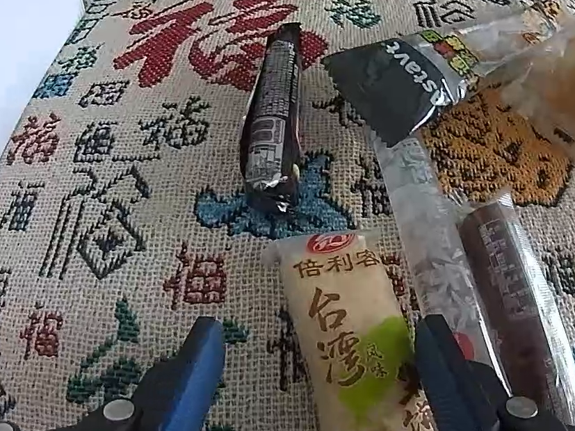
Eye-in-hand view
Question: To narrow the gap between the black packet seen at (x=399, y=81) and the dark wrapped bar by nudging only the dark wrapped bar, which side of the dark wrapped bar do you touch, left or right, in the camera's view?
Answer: Left.

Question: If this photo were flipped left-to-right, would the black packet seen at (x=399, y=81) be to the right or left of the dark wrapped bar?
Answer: Left.

